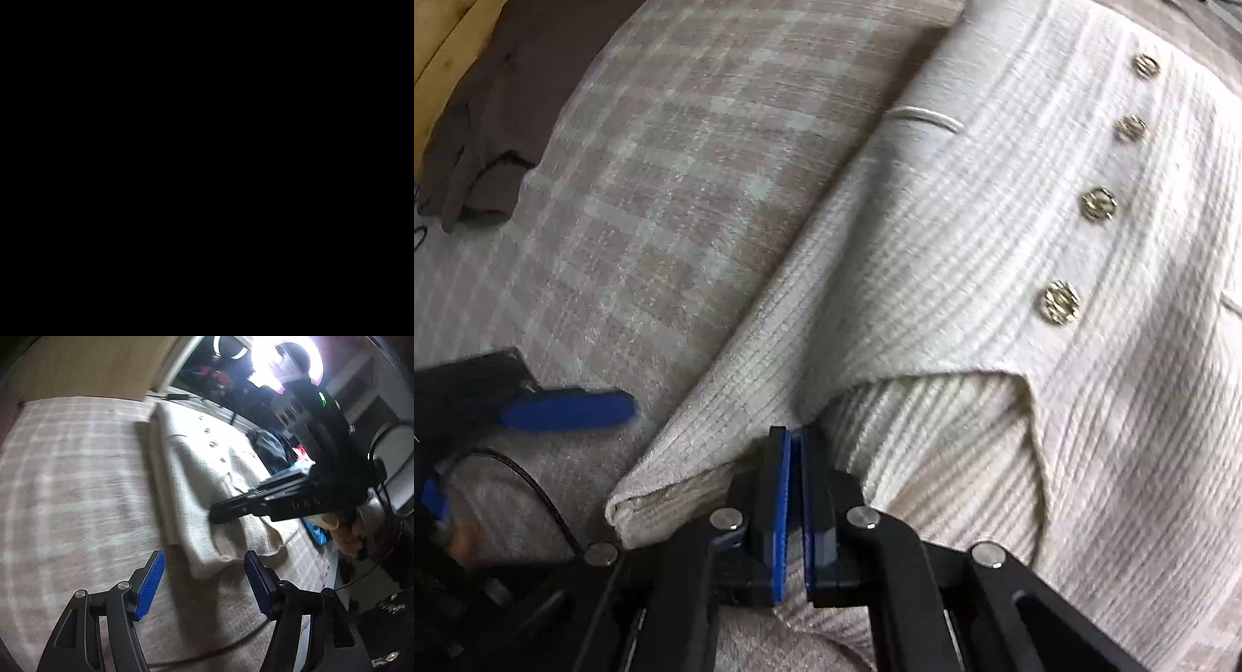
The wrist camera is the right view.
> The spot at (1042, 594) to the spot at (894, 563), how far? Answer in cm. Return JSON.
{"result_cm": 2.8}
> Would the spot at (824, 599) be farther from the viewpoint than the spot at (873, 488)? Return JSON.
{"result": false}
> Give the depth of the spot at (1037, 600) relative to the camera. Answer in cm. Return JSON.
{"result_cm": 5.2}
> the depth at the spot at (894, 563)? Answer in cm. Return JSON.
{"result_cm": 6.2}
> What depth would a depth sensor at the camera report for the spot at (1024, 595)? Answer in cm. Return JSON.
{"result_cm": 5.3}
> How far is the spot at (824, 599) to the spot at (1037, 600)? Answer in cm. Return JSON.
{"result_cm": 3.8}
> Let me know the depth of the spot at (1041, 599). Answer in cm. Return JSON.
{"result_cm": 5.1}
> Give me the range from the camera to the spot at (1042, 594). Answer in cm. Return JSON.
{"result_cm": 5.2}
